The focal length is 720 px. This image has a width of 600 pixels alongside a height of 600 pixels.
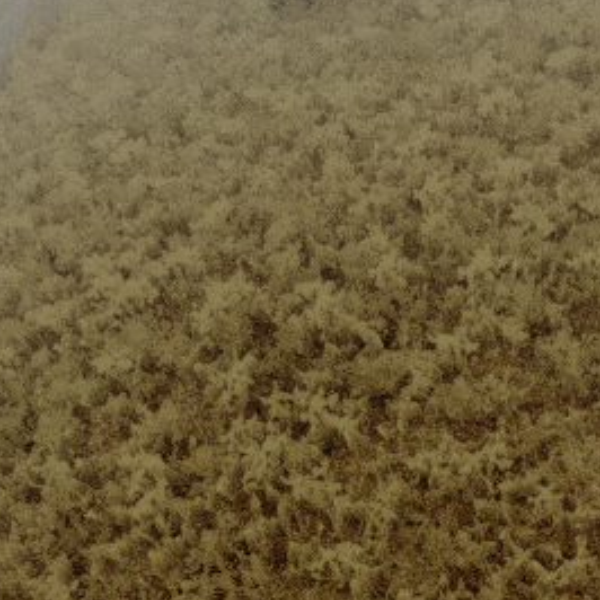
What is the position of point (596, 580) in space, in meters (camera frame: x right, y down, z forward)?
(2.34, 2.18, 5.80)

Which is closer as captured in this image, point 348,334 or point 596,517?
point 596,517

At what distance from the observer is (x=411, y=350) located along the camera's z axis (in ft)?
24.9

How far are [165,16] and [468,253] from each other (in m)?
10.4

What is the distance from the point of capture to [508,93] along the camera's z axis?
10.1 metres

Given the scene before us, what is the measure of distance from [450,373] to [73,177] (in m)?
7.05

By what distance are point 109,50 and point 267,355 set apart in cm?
1037

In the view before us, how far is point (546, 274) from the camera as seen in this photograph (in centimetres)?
846

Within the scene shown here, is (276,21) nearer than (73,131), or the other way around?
(73,131)

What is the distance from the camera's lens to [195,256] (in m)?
9.57

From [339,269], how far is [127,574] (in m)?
4.28

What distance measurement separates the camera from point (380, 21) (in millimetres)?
13846

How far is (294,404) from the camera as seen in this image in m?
8.09

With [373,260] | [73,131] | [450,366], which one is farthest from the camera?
[73,131]

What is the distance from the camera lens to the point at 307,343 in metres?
8.51

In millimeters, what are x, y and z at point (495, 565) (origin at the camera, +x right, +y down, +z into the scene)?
(1681, 2237, 6336)

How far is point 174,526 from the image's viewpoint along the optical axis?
7.28 m

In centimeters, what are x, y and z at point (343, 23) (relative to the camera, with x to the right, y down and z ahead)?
(87, -539, 1357)

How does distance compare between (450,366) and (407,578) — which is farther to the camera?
(450,366)

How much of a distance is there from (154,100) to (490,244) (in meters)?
7.23

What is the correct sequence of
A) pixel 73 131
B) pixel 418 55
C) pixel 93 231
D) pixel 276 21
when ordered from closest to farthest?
1. pixel 93 231
2. pixel 418 55
3. pixel 73 131
4. pixel 276 21

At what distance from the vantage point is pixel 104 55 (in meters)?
14.9

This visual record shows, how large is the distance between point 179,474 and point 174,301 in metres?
2.75
